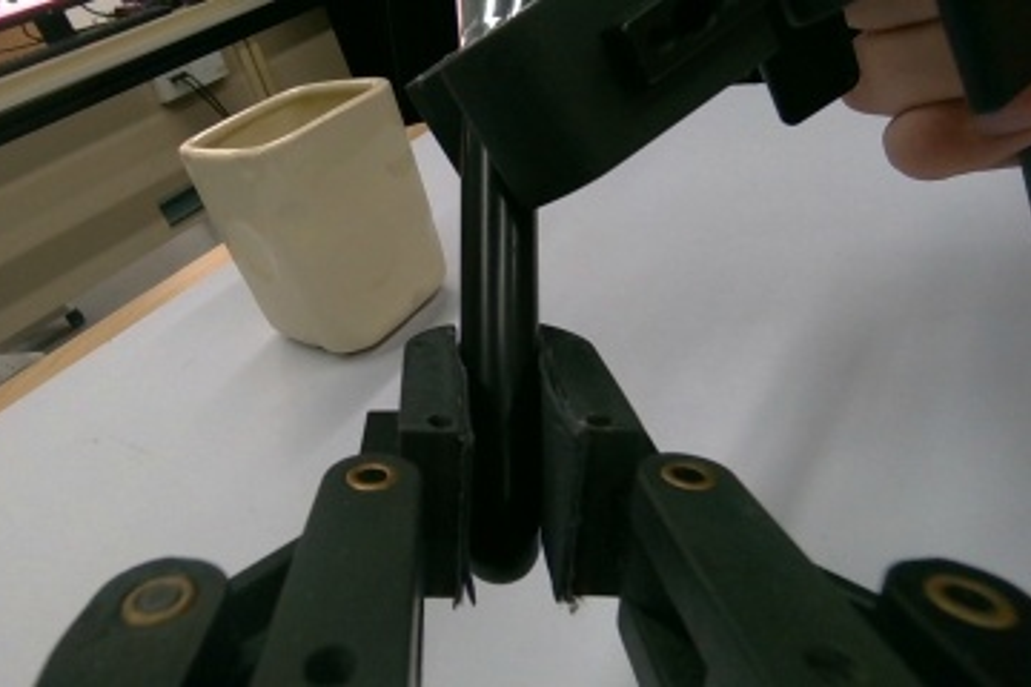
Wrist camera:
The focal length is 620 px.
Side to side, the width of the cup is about 9.5 cm.
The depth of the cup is 24.5 cm.
